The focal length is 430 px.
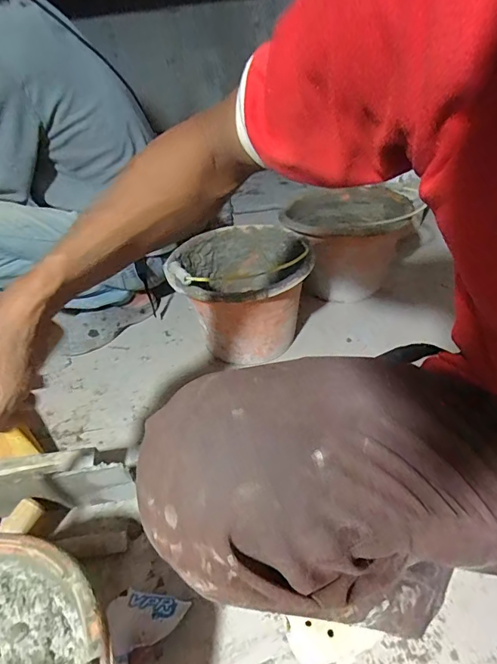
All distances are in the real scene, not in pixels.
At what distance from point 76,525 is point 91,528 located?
22mm

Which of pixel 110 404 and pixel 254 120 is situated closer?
pixel 254 120

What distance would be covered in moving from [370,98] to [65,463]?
1.914ft

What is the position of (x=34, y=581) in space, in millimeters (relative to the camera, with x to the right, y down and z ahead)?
(-199, 231, 398)

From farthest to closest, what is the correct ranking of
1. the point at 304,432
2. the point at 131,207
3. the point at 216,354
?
the point at 216,354 → the point at 131,207 → the point at 304,432

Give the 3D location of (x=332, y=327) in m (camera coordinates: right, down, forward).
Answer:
(0.180, -0.010, 0.915)

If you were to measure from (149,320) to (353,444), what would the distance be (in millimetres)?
839

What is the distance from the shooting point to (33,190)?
0.812 meters

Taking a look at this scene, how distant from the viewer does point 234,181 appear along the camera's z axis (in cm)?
40.7

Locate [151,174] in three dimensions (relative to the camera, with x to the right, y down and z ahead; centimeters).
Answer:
(-8.2, -13.3, 36.3)

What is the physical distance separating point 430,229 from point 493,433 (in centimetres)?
105.9

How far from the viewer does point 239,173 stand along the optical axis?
405 mm

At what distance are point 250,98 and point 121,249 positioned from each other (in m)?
0.158

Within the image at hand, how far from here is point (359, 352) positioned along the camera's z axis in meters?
0.856

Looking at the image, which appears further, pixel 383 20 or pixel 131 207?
pixel 131 207

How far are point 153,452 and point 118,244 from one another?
0.668 ft

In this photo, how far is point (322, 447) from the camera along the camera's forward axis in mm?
216

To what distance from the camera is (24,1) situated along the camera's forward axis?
0.759 m

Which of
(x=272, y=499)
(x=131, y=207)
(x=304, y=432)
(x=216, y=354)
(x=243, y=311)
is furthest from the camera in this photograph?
(x=216, y=354)

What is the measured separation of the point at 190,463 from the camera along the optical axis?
0.655ft

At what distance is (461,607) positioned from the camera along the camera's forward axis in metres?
0.482

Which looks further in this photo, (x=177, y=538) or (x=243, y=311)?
(x=243, y=311)

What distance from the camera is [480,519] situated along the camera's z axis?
0.976 ft
